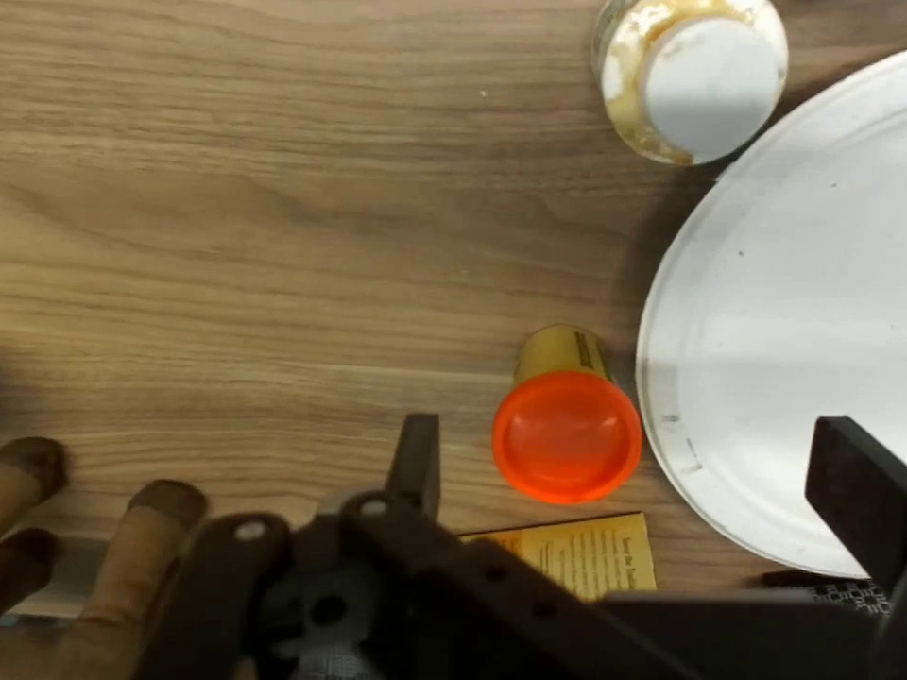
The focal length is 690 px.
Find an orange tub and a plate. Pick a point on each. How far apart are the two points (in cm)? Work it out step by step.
Orange tub: at (567, 434), depth: about 23.0 cm
Plate: at (863, 301), depth: about 26.0 cm
Gap across the image: about 12.3 cm
Depth gap = 26.0 - 23.0 = 3.0 cm
Straight-line distance = sqrt(gap across the image^2 + depth gap^2) = sqrt(12.3^2 + 3.0^2) = 12.7 cm
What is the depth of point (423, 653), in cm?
9.8
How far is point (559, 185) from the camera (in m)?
0.249
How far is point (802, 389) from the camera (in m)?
0.278
